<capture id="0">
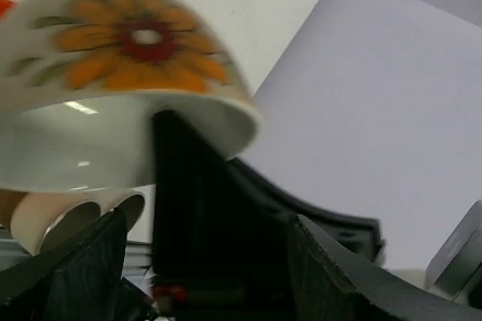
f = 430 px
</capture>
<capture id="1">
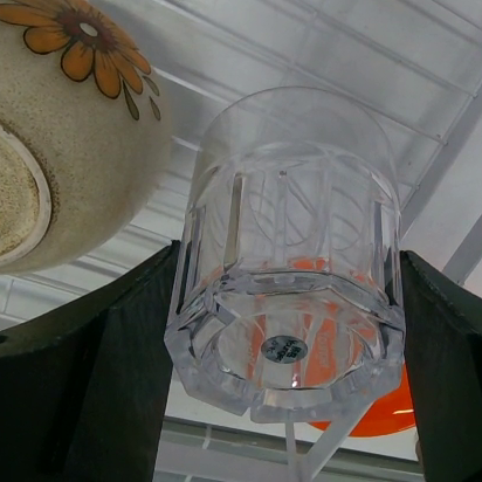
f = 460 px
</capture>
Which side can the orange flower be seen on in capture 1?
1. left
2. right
1
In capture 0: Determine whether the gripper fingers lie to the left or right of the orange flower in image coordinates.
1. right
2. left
1
